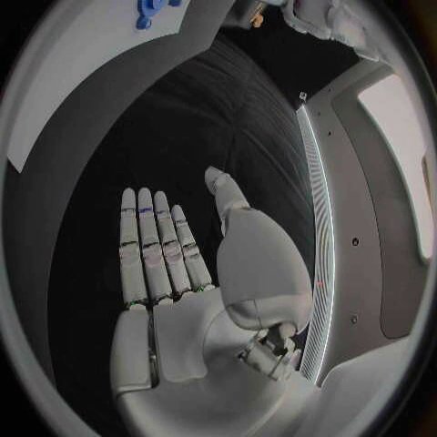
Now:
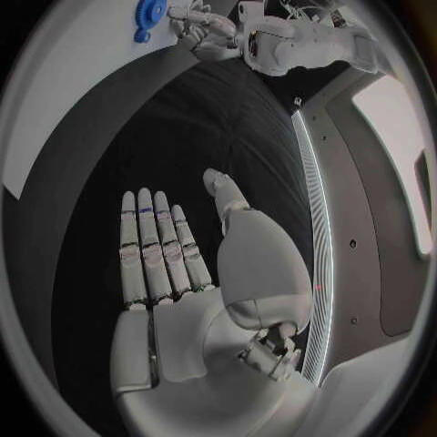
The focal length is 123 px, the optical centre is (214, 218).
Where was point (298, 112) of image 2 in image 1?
[303, 107]
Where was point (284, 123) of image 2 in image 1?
[288, 117]
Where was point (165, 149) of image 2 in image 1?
[166, 139]
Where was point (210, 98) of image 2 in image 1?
[213, 89]
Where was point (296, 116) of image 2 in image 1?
[301, 111]
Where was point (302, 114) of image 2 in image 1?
[307, 109]
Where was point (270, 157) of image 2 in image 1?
[274, 151]
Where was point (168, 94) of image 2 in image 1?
[171, 84]
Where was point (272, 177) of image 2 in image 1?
[275, 170]
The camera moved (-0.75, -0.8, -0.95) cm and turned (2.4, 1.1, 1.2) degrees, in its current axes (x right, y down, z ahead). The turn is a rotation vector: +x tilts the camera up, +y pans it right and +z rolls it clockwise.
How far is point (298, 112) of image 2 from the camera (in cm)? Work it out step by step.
In image 1: (303, 107)
Lens distortion: too large to triangulate
Depth ≈ 179.7 cm
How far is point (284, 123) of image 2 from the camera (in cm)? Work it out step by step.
In image 1: (288, 117)
Lens distortion: too large to triangulate
Depth ≈ 156.2 cm
